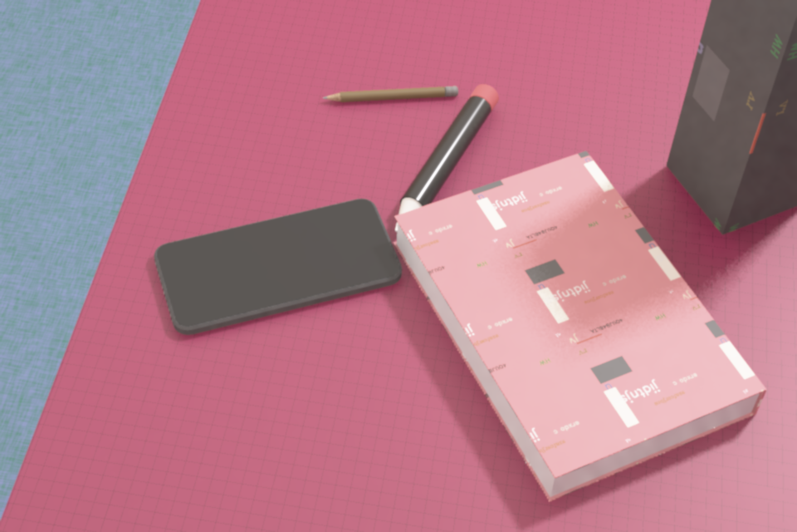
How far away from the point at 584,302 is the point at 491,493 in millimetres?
136

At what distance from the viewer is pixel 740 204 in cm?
90.4

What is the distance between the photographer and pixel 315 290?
2.866 feet

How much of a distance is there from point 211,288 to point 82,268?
36.68 inches

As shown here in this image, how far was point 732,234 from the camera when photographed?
3.034ft

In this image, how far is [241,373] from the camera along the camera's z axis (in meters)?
0.84

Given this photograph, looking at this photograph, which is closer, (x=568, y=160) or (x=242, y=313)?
(x=242, y=313)

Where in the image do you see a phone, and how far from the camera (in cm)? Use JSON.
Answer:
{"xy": [276, 265], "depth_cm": 88.5}

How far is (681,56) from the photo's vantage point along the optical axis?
3.387 ft

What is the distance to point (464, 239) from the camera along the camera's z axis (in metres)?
0.88

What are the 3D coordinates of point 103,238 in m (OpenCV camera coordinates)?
(-0.385, -0.036, 1.791)

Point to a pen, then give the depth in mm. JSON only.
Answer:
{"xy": [394, 94], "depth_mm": 989}

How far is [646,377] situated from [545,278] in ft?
0.30

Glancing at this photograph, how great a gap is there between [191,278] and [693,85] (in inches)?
13.72

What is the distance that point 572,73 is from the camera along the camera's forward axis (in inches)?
40.05

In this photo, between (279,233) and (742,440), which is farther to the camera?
(279,233)

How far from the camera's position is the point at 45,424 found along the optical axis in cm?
81.5

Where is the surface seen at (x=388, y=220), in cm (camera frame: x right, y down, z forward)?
(-0.7, -3.0, 92.3)

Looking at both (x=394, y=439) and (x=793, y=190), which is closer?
(x=394, y=439)
